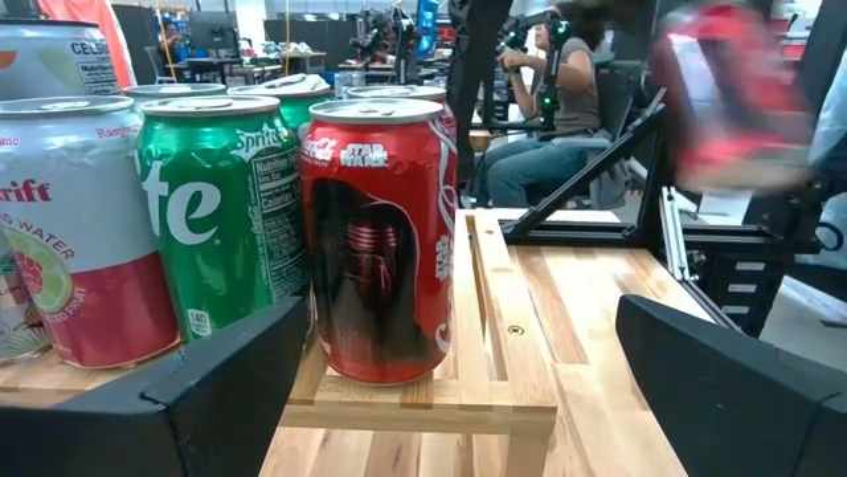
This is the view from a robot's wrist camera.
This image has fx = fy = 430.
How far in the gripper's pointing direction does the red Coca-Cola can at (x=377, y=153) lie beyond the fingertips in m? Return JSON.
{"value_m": 0.054}
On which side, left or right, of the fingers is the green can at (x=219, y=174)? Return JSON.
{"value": "left"}
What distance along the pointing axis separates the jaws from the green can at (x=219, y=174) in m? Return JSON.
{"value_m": 0.061}
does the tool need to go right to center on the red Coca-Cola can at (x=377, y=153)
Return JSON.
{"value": false}
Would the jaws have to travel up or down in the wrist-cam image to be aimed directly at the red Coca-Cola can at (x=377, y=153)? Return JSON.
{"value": "up"}
